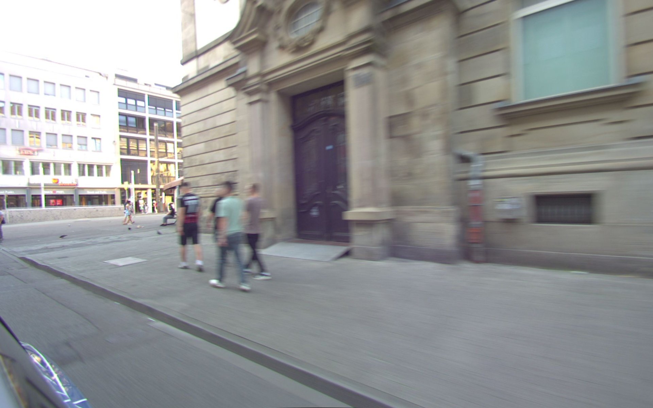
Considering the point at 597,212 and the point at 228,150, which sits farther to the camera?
the point at 228,150

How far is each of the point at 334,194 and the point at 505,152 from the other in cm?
386

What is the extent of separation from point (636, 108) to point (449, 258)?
3.53m

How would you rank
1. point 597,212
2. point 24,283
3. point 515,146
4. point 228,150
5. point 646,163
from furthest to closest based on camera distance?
point 228,150
point 24,283
point 515,146
point 597,212
point 646,163

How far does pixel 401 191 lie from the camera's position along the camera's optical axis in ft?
22.7

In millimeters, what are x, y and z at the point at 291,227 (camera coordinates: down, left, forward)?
(666, 802, 9221)

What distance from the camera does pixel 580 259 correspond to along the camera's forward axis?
532cm

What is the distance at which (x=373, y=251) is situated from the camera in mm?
6719

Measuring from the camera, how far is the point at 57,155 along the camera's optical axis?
44.2 meters

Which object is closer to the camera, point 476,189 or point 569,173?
point 569,173

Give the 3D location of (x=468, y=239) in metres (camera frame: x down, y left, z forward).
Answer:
(0.67, -2.79, 6.43)

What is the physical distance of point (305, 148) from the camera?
9107mm

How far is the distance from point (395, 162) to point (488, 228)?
213 cm

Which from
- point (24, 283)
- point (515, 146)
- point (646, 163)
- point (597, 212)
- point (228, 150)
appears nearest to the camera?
point (646, 163)

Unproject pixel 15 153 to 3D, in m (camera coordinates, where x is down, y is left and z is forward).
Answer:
(-5.81, 37.07, 41.17)

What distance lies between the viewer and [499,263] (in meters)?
6.06

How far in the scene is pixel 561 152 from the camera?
18.5 feet

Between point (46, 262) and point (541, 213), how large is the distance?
12179mm

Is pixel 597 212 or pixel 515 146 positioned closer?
pixel 597 212

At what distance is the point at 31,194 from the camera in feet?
139

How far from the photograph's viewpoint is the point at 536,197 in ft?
19.3

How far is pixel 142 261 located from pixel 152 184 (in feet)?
165

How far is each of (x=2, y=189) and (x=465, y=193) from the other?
5267cm
